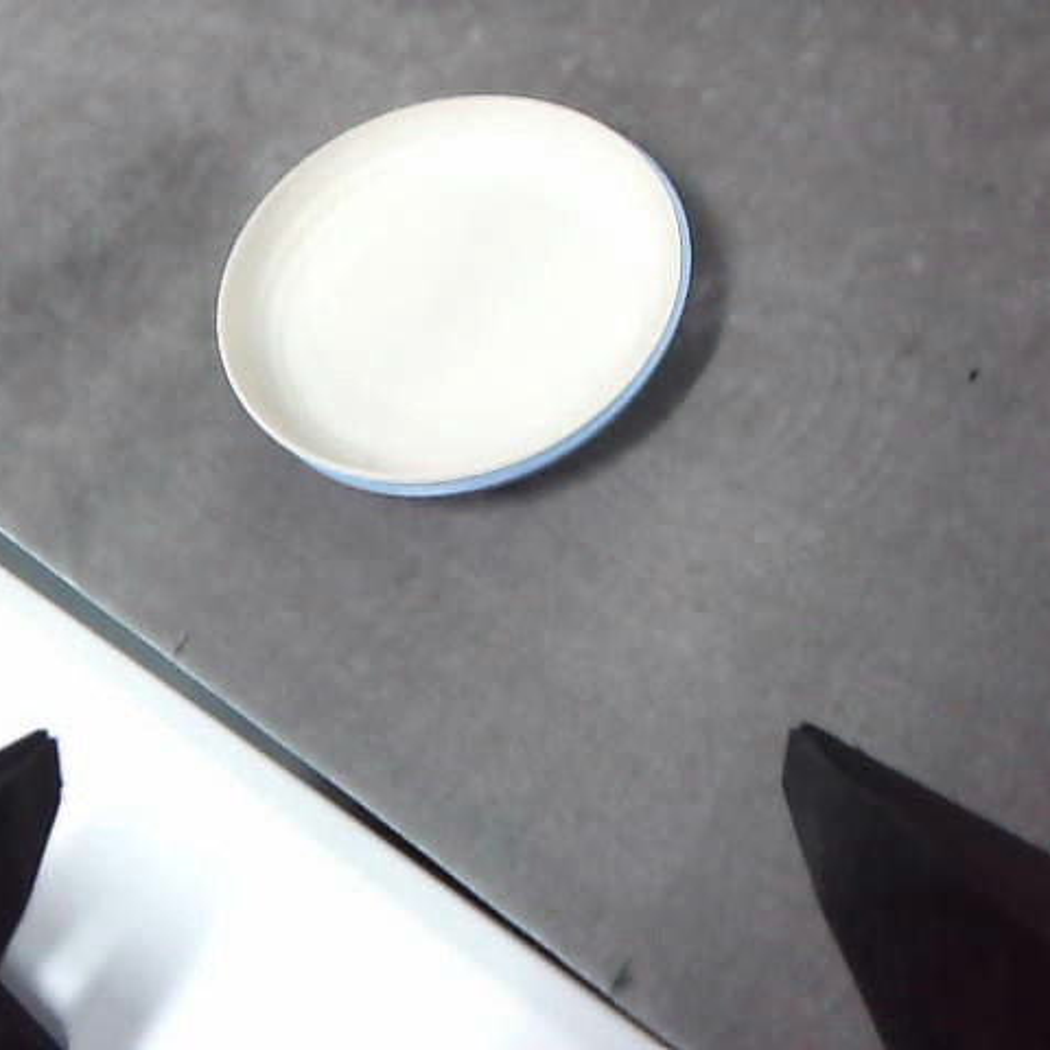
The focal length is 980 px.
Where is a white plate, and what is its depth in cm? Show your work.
Location: (456, 289)
Edges: (294, 451), (614, 131)
Apparent size = sqrt((614 - 294)^2 + (451 - 131)^2) = 453 px
Physical size ≈ 19.7 cm
Distance = focal length * physical size / apparent size = 980 * 19.7 / 453 = 42.6 cm
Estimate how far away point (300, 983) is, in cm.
34.4
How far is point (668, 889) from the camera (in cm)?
32.3
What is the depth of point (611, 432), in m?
0.401
